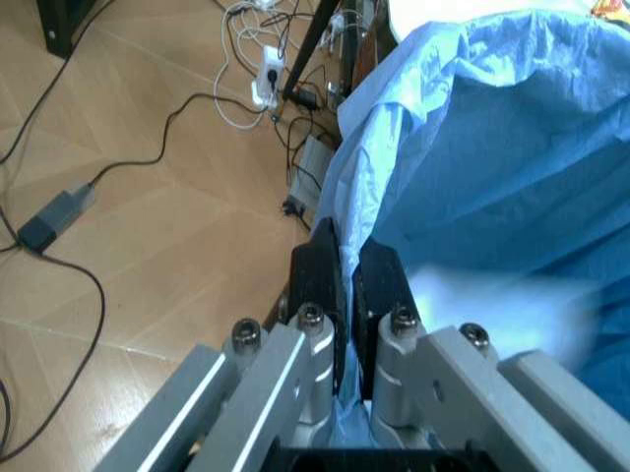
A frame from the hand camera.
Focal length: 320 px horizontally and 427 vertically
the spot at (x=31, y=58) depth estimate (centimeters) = 95.9
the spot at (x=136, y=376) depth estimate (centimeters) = 75.6
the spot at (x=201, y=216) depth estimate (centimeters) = 98.3
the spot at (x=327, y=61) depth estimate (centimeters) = 156.3
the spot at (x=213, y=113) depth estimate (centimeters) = 116.0
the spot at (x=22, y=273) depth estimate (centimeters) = 74.0
